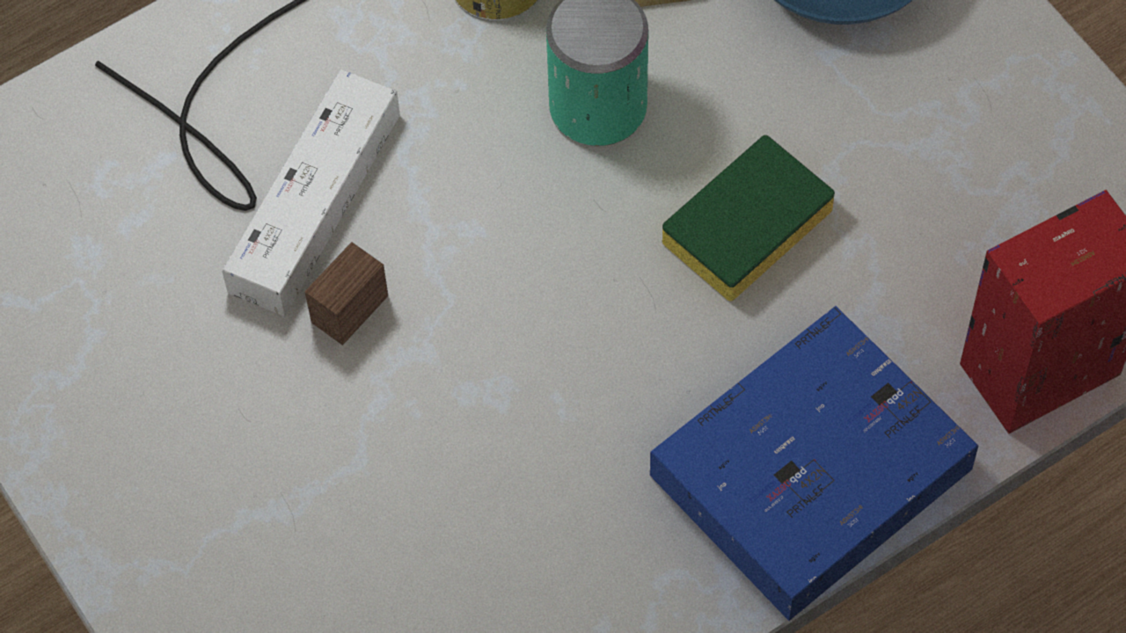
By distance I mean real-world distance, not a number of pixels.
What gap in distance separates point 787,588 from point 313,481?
13.63 inches

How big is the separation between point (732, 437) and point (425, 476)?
220 mm

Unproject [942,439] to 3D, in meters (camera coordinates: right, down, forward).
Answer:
(0.263, 0.085, 1.971)

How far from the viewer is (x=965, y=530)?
290.6 centimetres

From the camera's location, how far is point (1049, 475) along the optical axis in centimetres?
293.3

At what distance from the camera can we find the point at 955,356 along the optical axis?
2048 mm

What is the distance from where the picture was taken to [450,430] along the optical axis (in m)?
2.027

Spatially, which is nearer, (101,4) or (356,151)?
(356,151)

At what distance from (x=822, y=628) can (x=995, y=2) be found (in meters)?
0.874

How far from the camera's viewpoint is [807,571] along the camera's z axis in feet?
6.324

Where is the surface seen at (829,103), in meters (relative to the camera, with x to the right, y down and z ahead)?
(0.201, -0.161, 2.148)

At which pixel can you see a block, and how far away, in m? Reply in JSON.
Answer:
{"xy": [347, 293], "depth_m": 2.025}

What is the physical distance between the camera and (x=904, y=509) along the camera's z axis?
6.413 feet

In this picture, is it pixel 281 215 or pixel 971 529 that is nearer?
pixel 281 215

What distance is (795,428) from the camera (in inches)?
77.83

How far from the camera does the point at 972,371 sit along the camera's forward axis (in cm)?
202.6

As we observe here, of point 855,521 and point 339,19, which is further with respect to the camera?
point 339,19

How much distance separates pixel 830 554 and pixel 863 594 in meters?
0.957
